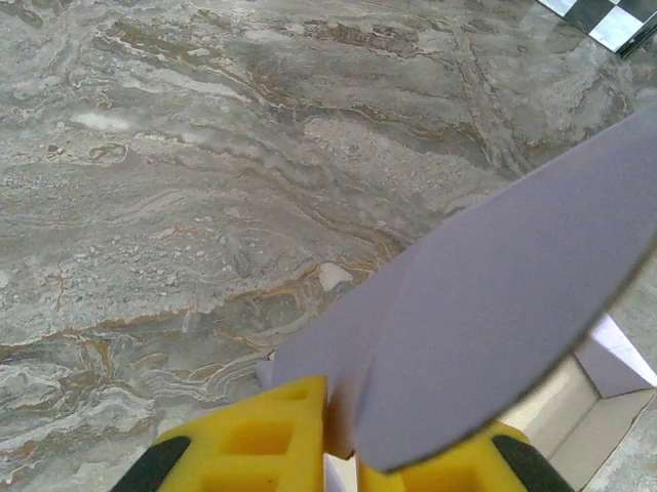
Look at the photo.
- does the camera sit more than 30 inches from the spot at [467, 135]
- no
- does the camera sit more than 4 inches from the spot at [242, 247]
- yes
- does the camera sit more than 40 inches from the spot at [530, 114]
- no
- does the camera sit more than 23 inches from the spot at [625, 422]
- no
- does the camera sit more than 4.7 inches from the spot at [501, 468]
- no
